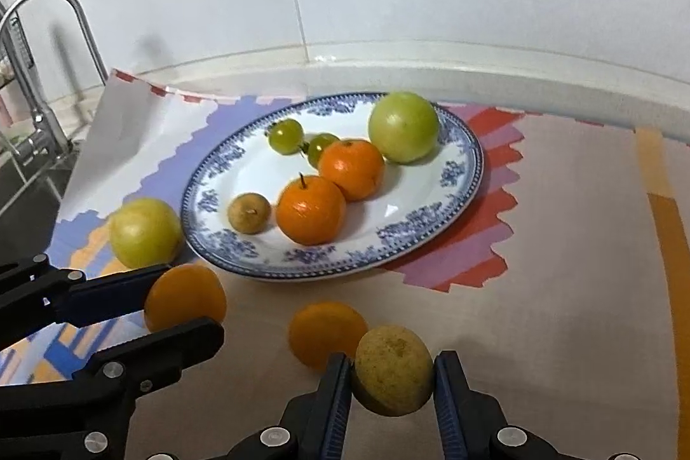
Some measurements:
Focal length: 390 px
Query: If the yellow-green fruit at 394,377 were packed so it is in the same image column as the brownish-yellow round fruit at 250,208, would that mean pushing it left?
Result: yes
Query: Viewed upside down, would the green apple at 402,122 look lower in the photo than the yellow-green fruit at 394,377?
Result: yes
Query: If a divider is placed between the green apple and the brownish-yellow round fruit at 250,208, on which side of it in the image does the brownish-yellow round fruit at 250,208 end up, left or right?
Result: left
Query: If you wanted to hide one of these under the other, which would go underneath, the yellow-green fruit at 394,377 or the green apple?
Result: the yellow-green fruit
Query: Which has less clearance from the photo's top edge, the brownish-yellow round fruit at 250,208 or the yellow-green fruit at 394,377?
Result: the brownish-yellow round fruit
Query: With two side-by-side cameras at this spot, which would have the smaller pixel offset between views: the green apple or the yellow-green fruit at 394,377?
Result: the green apple
